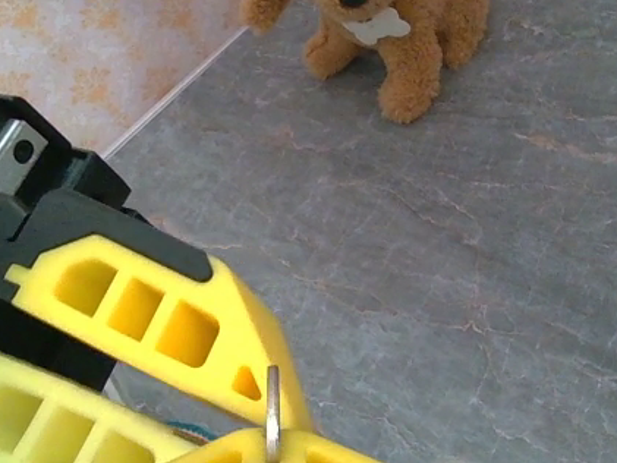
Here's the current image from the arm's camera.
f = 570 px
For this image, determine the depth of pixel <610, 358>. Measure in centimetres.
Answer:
36.7 centimetres
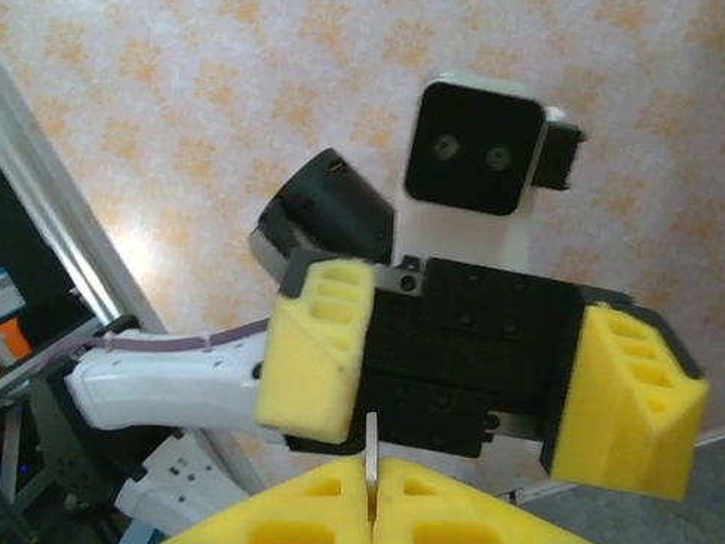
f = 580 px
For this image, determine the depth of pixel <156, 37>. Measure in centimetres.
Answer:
66.2 centimetres
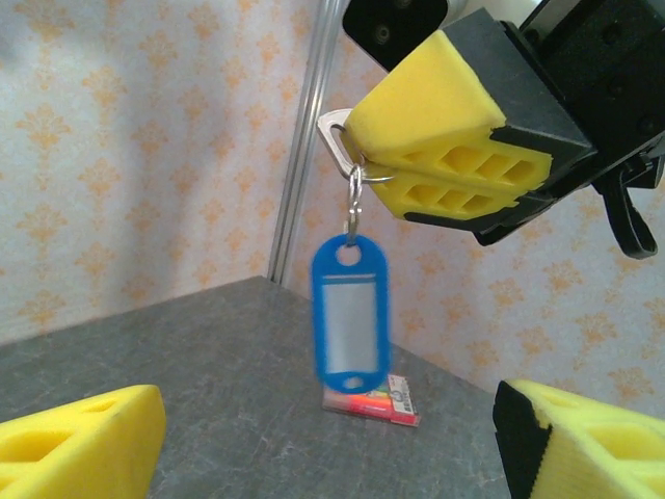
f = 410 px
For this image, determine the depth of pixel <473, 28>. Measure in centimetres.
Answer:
12.3 centimetres
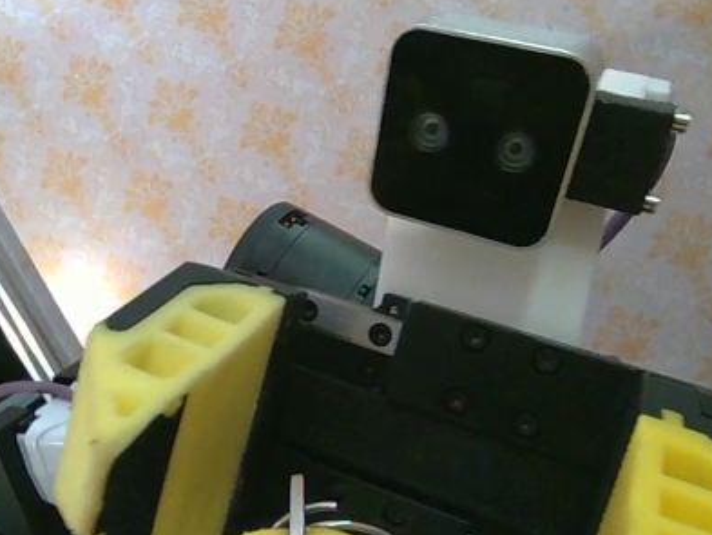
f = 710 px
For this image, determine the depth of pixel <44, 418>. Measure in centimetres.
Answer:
37.5 centimetres
